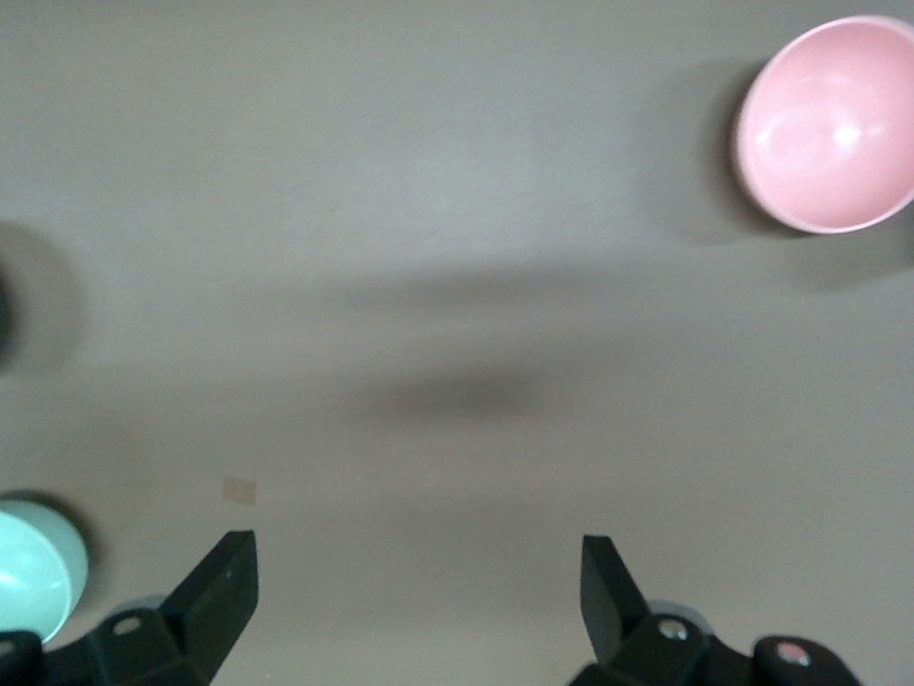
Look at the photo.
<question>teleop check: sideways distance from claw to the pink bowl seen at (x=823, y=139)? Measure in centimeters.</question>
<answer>28.3 cm to the right, more or less.</answer>
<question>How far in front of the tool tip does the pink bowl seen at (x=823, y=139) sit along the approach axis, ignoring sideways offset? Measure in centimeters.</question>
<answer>26.3 cm along the approach axis.</answer>
